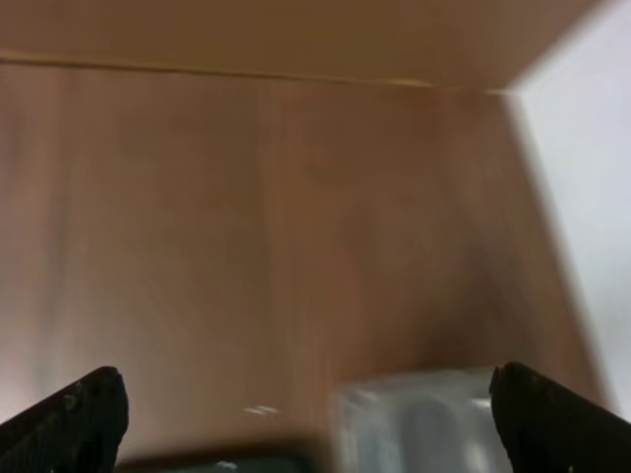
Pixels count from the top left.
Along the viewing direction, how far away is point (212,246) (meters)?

0.403 m

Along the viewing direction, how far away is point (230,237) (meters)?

0.411 m

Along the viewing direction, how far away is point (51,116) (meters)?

0.402 m

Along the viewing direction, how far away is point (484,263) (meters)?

0.484 m

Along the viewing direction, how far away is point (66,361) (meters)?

0.337 m

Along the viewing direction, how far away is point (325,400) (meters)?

0.384 m

